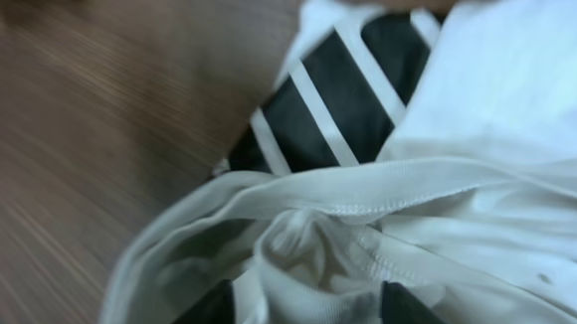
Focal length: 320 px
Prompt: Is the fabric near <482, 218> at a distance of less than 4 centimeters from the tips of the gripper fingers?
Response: No

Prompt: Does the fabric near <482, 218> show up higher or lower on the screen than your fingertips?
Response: Higher

